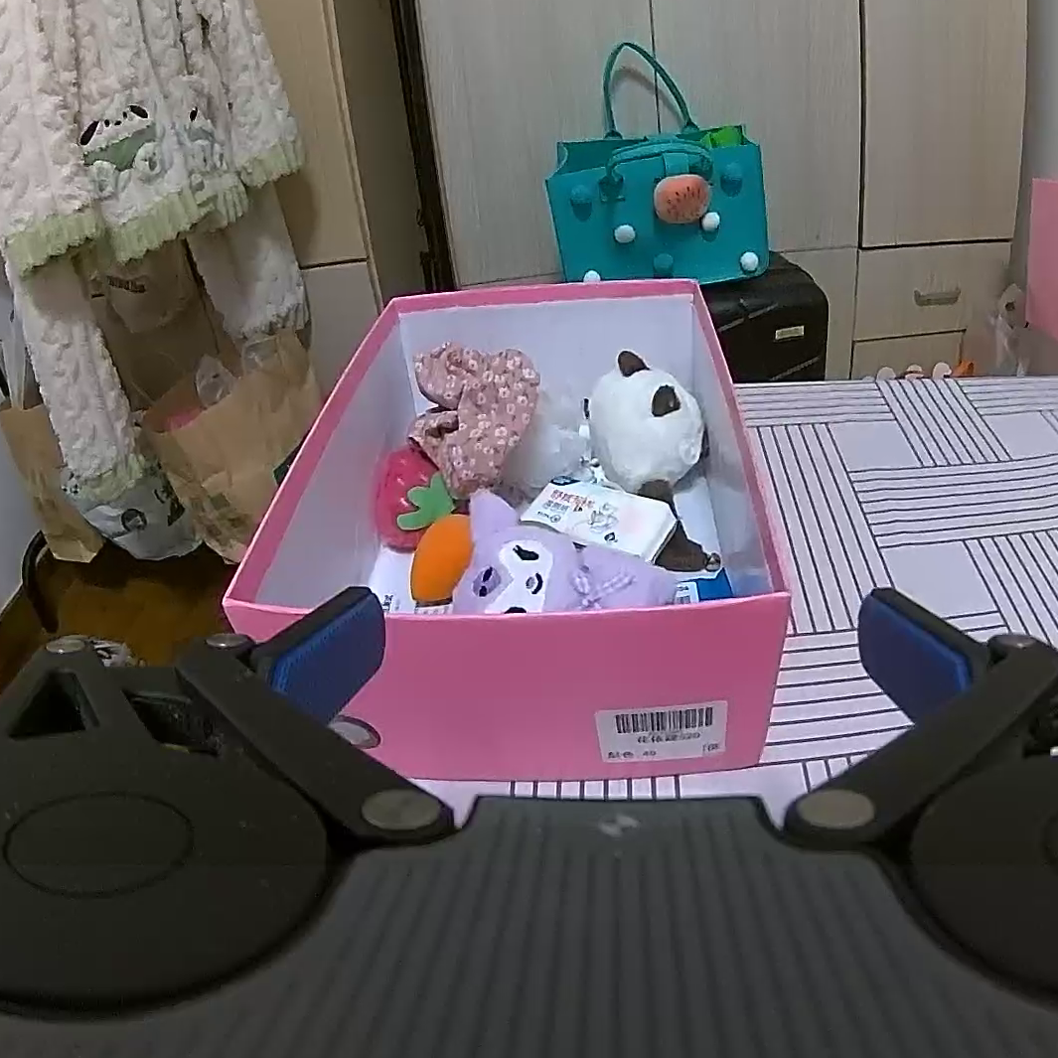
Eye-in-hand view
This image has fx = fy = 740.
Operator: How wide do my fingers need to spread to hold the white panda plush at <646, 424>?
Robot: 0.074 m
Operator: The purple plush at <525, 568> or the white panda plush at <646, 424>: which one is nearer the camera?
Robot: the purple plush
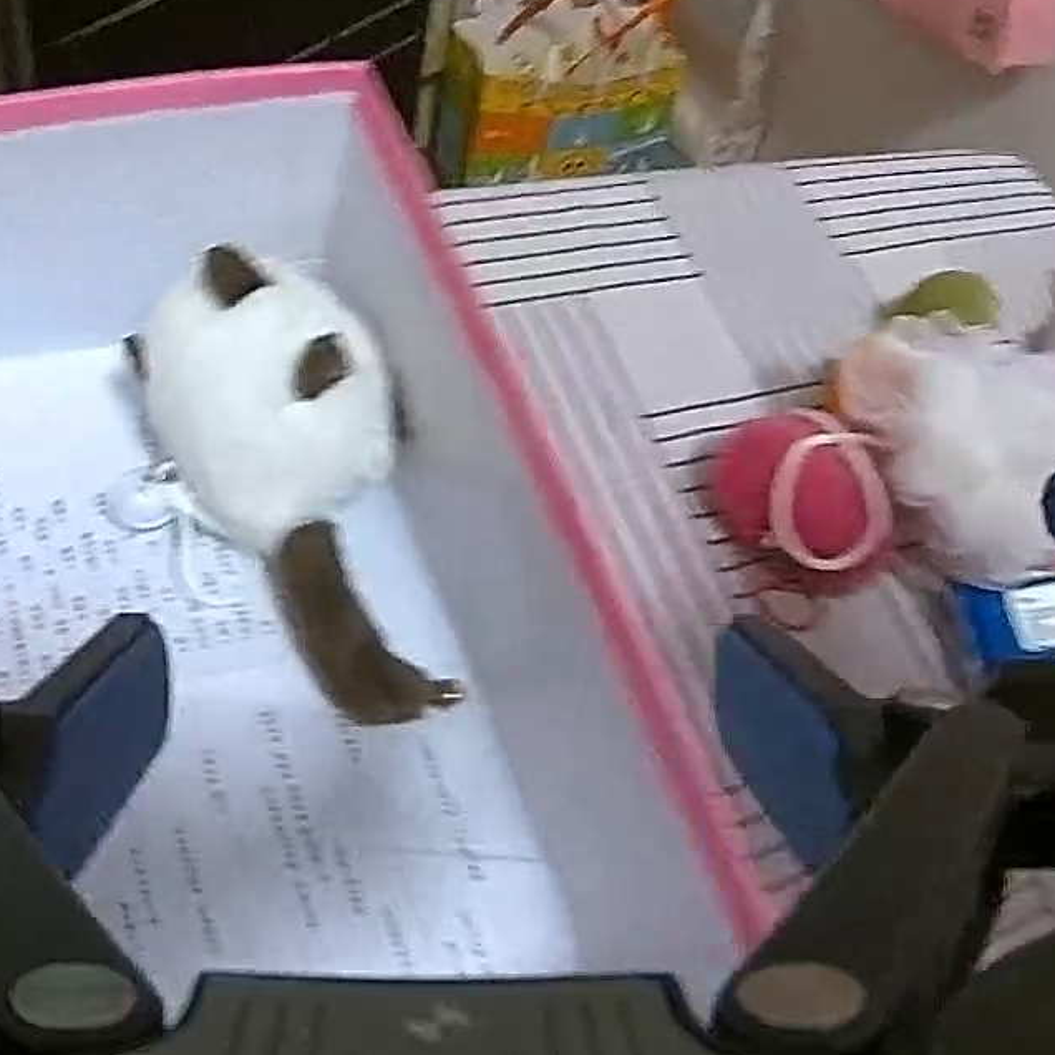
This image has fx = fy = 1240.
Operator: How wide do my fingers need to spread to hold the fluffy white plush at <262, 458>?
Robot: 0.065 m
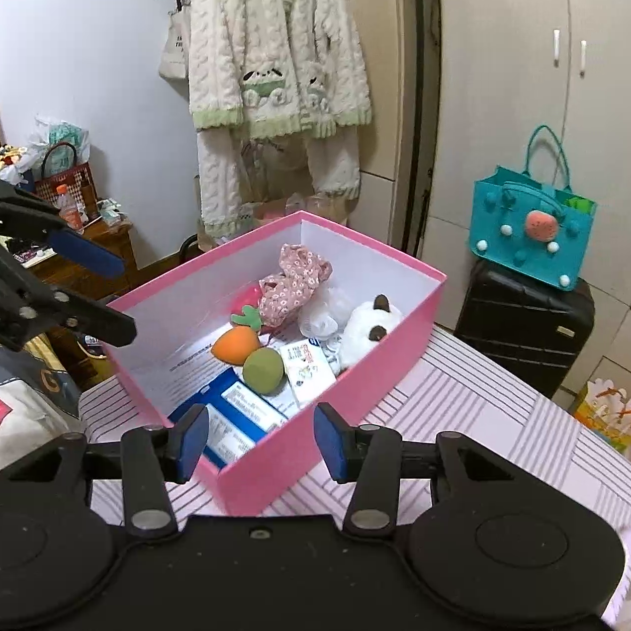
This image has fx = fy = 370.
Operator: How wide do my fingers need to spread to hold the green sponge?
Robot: 0.039 m
